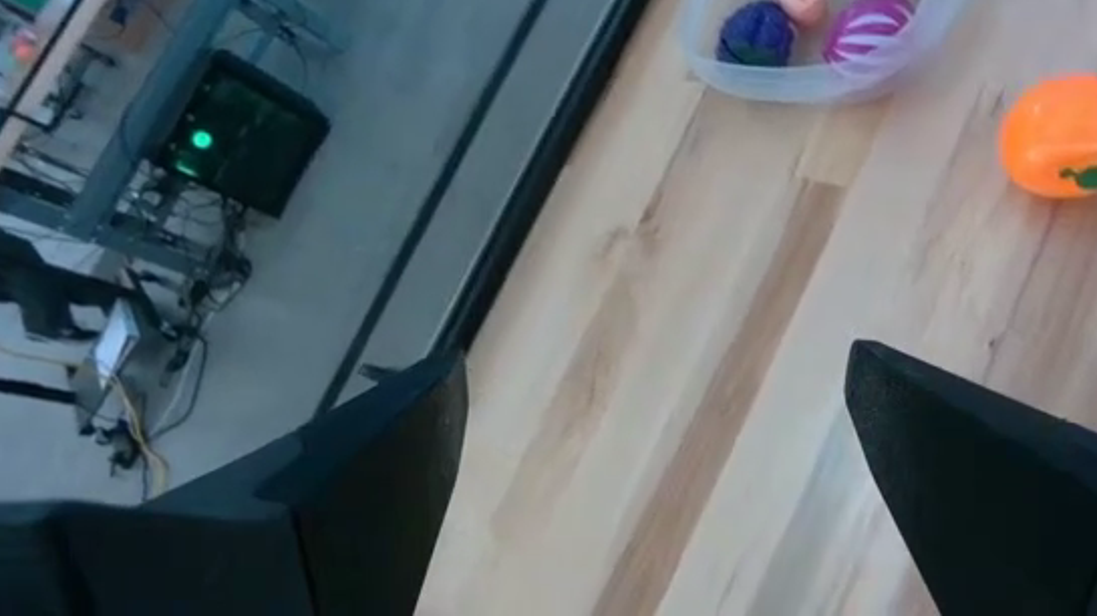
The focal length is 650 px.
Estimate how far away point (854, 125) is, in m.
0.390
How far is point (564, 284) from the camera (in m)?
0.474
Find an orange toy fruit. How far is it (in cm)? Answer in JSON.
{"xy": [1073, 123], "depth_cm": 27.9}
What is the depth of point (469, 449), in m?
0.468
